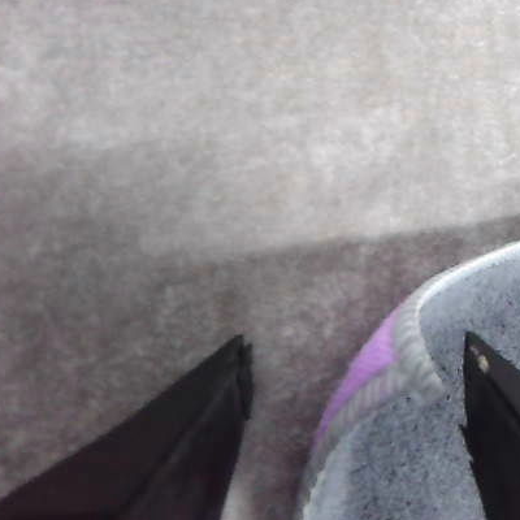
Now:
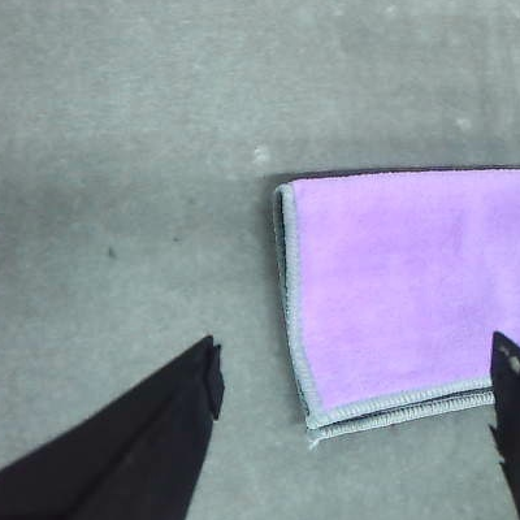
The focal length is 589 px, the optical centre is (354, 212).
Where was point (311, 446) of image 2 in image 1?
out of view
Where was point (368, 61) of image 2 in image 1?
hidden
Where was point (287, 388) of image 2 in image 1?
out of view
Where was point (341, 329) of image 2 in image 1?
out of view
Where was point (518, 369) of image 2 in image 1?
on the gripper
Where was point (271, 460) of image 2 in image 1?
out of view
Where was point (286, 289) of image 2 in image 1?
out of view
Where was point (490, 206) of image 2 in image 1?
out of view
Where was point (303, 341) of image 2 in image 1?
out of view
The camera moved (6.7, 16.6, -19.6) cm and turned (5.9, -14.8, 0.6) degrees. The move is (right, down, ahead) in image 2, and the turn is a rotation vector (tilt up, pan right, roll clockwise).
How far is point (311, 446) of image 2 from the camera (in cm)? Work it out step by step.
Match in image 1: out of view, so can't triangulate
Estimated depth: about 28.1 cm
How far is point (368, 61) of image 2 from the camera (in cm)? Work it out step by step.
Match in image 1: hidden, so can't triangulate
Estimated depth: about 34.2 cm
